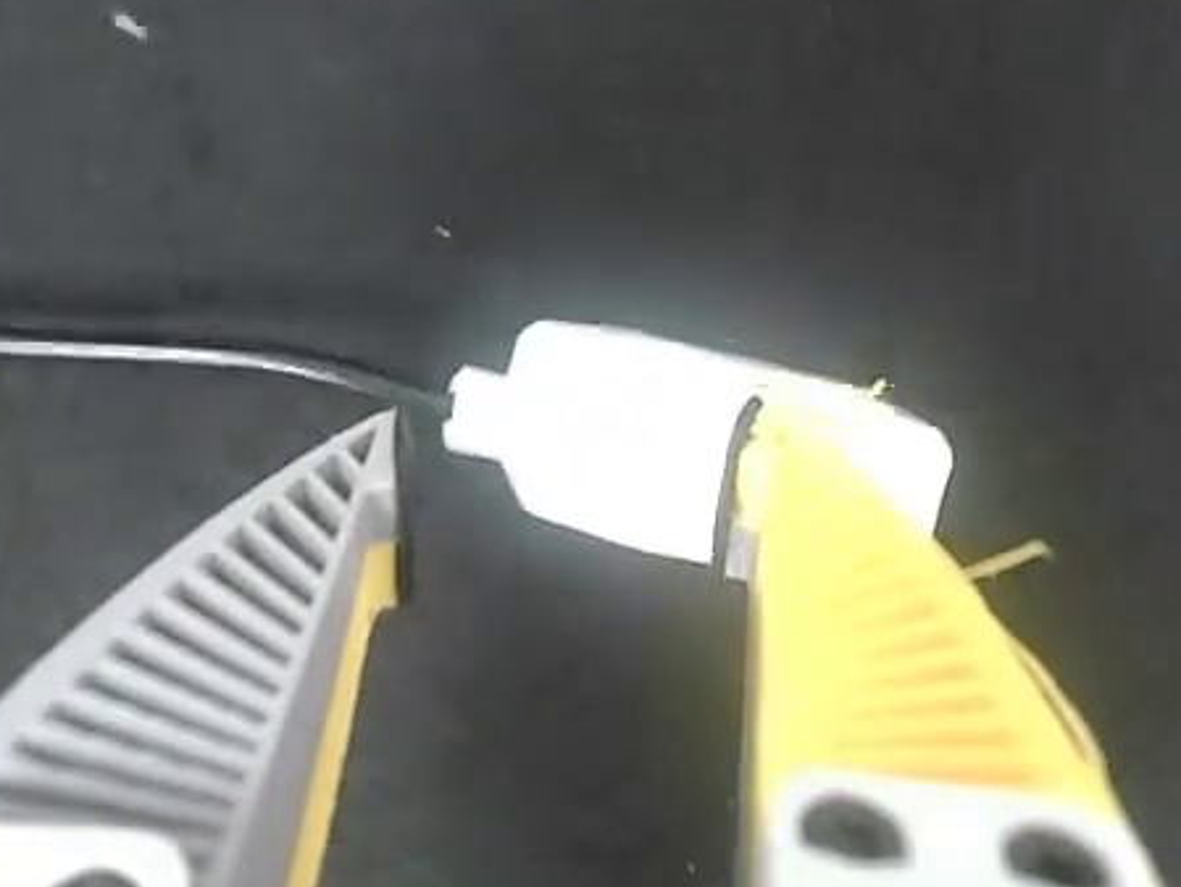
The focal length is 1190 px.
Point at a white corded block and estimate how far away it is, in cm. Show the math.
Location: (606, 425)
Opposite edges: (669, 557), (719, 352)
Size in the image = sqrt((719 - 669)^2 + (557 - 352)^2) = 211 px
Physical size ≈ 2.5 cm
Depth = focal length * physical size / size in the image = 1190 * 2.5 / 211 = 14.1 cm
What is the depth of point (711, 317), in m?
0.164
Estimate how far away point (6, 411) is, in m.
0.151
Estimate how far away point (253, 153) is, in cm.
15.3
